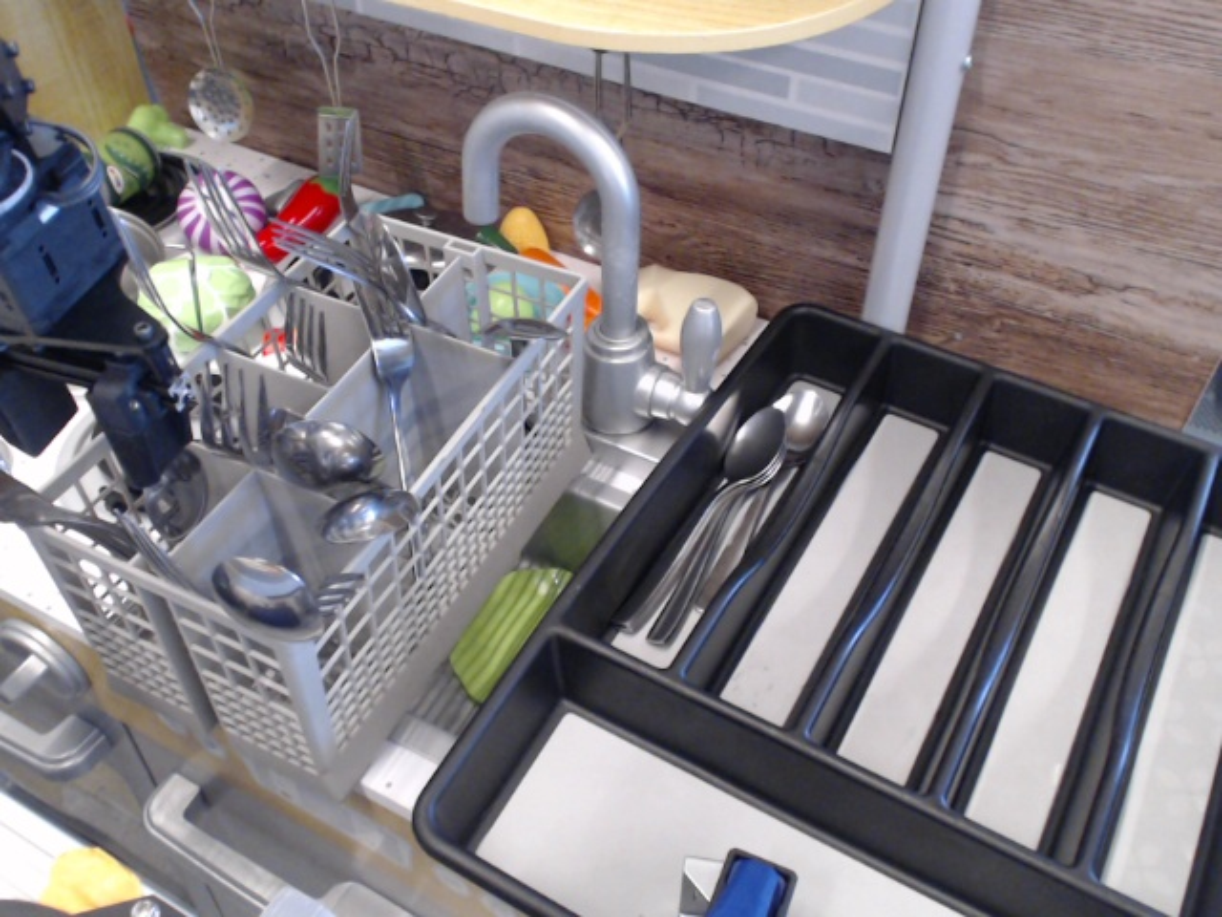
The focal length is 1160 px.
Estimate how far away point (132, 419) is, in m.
0.366
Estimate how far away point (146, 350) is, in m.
0.348
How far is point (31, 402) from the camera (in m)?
0.406
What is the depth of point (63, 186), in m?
0.349
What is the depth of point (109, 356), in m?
0.361
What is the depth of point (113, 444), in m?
0.378
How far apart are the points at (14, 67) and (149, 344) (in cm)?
8.7
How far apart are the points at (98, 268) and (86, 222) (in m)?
0.016
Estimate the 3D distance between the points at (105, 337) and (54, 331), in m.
0.018
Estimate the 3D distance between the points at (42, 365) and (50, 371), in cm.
0.3
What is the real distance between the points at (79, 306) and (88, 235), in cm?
2.2
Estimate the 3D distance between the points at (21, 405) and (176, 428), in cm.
5.5
